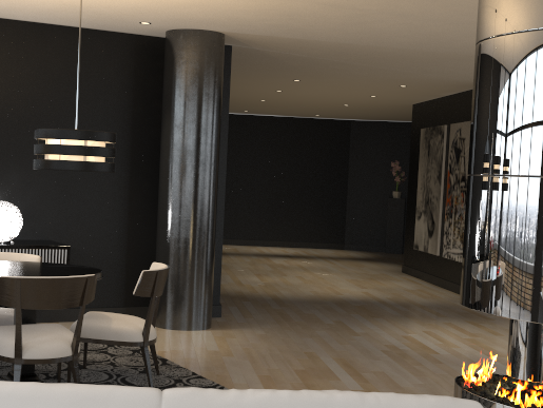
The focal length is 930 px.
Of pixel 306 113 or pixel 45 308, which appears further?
pixel 306 113

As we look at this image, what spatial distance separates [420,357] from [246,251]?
1036 cm

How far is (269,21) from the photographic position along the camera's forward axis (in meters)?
7.84

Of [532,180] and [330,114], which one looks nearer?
[532,180]

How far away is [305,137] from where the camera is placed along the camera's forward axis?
1958cm

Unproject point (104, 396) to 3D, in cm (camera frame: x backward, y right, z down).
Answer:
(-263, -48, 55)

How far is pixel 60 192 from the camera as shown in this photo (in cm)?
851

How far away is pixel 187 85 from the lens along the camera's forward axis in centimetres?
840

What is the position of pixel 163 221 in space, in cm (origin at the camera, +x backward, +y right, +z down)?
(-851, -99, 17)

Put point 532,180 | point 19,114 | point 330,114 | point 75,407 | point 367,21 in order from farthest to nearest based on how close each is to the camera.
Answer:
1. point 330,114
2. point 19,114
3. point 367,21
4. point 532,180
5. point 75,407

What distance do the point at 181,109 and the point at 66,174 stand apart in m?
1.23

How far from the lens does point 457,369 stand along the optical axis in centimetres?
738

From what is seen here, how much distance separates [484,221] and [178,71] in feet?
15.9

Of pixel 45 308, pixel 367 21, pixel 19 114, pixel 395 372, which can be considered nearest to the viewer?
pixel 45 308

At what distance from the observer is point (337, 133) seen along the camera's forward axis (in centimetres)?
1968

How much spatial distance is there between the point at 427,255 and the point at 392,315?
13.2 ft

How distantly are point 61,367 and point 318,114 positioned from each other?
12.6 m

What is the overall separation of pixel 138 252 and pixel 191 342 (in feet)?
4.51

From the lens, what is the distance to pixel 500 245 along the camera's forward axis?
3.98 meters

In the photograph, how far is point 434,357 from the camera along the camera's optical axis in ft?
25.7

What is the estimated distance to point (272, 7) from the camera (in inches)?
284

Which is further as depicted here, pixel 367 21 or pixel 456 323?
pixel 456 323

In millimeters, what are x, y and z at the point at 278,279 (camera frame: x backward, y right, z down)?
(-13206, 99, 1079)
